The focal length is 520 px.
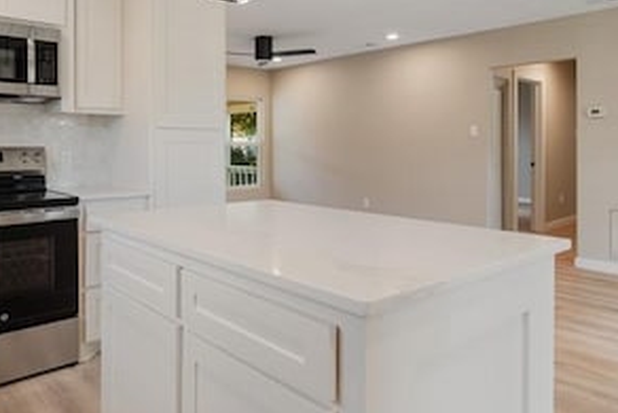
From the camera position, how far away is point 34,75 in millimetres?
2729

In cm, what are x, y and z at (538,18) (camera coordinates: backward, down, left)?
(-543, -194, -227)

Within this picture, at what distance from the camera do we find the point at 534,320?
1.50m

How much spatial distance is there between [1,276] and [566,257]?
5541 millimetres

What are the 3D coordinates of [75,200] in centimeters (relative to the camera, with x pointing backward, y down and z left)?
(-269, -4, 127)

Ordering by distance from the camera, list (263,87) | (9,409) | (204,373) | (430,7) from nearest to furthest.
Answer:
(204,373) < (9,409) < (430,7) < (263,87)

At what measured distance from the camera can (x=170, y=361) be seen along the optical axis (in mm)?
1527

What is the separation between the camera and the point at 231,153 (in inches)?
335

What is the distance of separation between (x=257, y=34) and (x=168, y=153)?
326 cm

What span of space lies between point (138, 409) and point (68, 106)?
76.1 inches

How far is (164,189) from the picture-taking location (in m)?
3.11

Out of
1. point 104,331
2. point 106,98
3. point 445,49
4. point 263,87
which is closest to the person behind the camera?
point 104,331

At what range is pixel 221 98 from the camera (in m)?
3.35

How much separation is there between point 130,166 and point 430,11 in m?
3.39

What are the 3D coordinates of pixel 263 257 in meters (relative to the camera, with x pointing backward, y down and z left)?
(-1.29, 0.12, 0.12)

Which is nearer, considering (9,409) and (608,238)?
(9,409)

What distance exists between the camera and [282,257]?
129 centimetres

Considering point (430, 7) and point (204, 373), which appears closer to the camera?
point (204, 373)

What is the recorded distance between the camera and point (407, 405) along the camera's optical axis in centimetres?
112

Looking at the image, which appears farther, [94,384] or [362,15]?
[362,15]

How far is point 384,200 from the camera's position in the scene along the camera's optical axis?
23.5 ft

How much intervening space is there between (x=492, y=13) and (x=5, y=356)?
197 inches

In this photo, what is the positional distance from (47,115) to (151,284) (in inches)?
82.6
